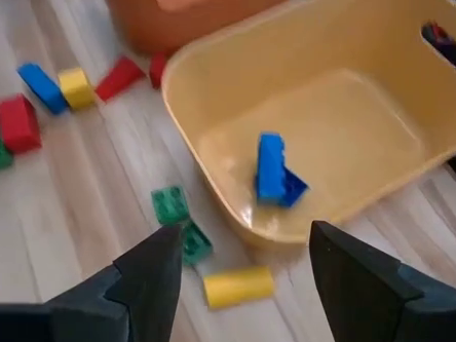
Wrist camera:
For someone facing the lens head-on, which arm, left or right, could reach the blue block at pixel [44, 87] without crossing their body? Right.
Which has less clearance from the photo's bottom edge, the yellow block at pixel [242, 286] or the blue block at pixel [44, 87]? The yellow block.
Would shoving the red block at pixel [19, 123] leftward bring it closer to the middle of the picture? No.
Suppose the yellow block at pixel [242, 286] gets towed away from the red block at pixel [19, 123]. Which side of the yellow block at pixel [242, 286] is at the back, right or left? Left.
